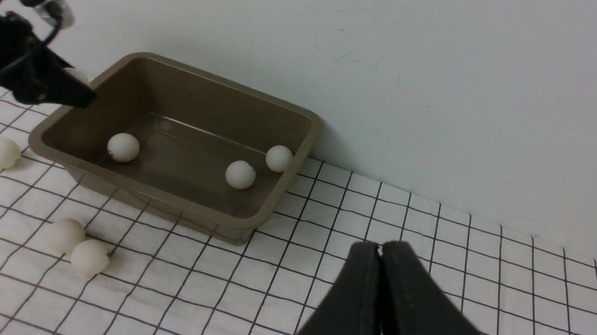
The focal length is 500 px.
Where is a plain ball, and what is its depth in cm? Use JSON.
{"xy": [241, 171], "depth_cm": 69.1}
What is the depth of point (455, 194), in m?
0.752
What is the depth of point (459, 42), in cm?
58.9
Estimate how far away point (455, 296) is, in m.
0.661
